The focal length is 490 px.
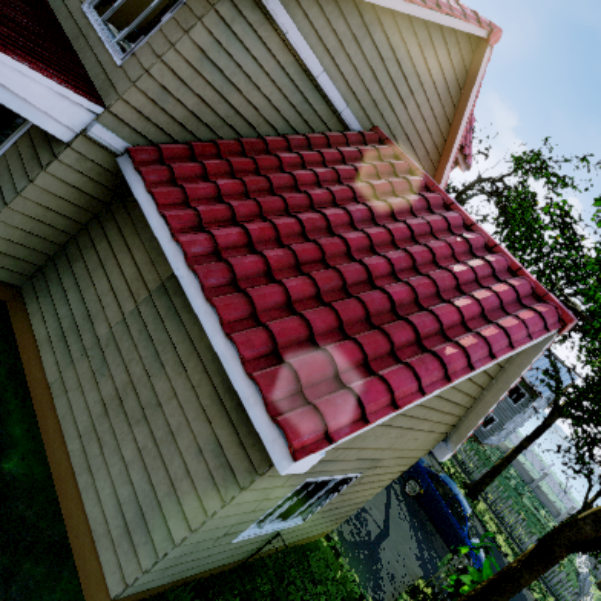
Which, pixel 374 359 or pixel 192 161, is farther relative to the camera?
pixel 192 161

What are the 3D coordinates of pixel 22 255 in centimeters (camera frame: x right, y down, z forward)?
(-422, -73, 810)

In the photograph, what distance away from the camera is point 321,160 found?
834 centimetres

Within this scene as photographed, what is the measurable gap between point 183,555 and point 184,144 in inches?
222

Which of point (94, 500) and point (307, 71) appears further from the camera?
point (307, 71)

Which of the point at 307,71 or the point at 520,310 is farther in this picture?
the point at 307,71

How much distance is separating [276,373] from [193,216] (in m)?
2.60

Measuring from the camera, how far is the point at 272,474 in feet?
18.7

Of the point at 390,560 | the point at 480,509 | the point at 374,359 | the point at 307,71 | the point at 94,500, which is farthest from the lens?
the point at 480,509

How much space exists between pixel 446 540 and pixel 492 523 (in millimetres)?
9913

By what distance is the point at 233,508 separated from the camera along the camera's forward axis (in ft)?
19.4

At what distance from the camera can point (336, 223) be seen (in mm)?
7263

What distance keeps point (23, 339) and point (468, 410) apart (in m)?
7.81

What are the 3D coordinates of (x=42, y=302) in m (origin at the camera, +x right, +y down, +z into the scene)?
(-3.94, 0.00, 8.16)

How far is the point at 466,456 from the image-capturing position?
3092 centimetres

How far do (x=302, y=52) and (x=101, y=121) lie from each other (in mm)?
3143

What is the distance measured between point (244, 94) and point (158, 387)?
4.57 meters

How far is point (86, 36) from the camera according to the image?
25.4 feet

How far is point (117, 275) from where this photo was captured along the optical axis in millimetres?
7539

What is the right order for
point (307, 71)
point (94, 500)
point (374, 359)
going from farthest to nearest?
point (307, 71) → point (94, 500) → point (374, 359)

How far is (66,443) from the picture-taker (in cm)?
704

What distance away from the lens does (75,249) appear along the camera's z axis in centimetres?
817

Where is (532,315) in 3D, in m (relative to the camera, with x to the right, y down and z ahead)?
(3.37, 0.20, 6.78)
